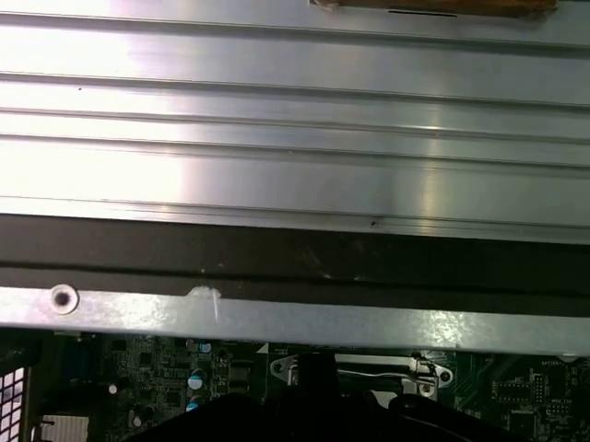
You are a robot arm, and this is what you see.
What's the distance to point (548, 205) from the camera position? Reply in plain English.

243 mm, roughly.

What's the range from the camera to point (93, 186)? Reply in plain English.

It's about 228 mm away.

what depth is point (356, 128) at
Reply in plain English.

It's roughly 237 mm from the lens.

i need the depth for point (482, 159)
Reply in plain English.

It's roughly 237 mm from the lens.

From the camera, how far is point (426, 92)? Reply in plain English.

I'd say 233 mm.

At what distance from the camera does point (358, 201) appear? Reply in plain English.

Maybe 241 mm.

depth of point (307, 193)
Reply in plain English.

That's 240 mm.

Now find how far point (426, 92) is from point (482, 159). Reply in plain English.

Roughly 57 mm in a straight line.

